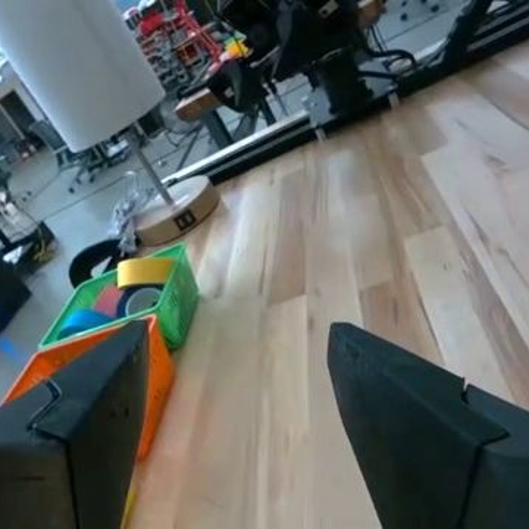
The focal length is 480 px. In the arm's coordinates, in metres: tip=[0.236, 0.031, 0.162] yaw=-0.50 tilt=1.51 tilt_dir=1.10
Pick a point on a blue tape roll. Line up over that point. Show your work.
Blue tape roll: pixel (85, 318)
Spot straight below the gripper: below the image
Offset right in the image ≈ -0.200 m
Offset up in the image ≈ 0.325 m
Image right, in the arm's axes = (cos(yaw), sin(yaw)) = (cos(-0.50), sin(-0.50)) = (0.878, -0.479)
Image up, in the arm's axes = (-sin(yaw), cos(yaw)) = (0.479, 0.878)
Move = offset right × image right + offset up × image up = -0.200 × (0.878, -0.479) + 0.325 × (0.479, 0.878) = (-0.020, 0.381) m
Target = tip + move = (0.236, 0.031) + (-0.020, 0.381) = (0.216, 0.412) m
Distance to move = √((-0.020)² + 0.381²) = 0.382 m
Lined up before moving (within 0.02 m)? 0.382 ≥ 0.02, so no
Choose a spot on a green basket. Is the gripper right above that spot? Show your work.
Green basket: pixel (174, 309)
Spot straight below the gripper: below the image
Offset right in the image ≈ -0.111 m
Offset up in the image ≈ 0.304 m
Image right, in the arm's axes = (cos(yaw), sin(yaw)) = (cos(-0.50), sin(-0.50)) = (0.878, -0.479)
Image up, in the arm's axes = (-sin(yaw), cos(yaw)) = (0.479, 0.878)
Move = offset right × image right + offset up × image up = -0.111 × (0.878, -0.479) + 0.304 × (0.479, 0.878) = (0.048, 0.320) m
Target = tip + move = (0.236, 0.031) + (0.048, 0.320) = (0.284, 0.351) m
Distance to move = √(0.048² + 0.320²) = 0.324 m
Lined up (within 0.02 m)? 0.324 ≥ 0.02, so no
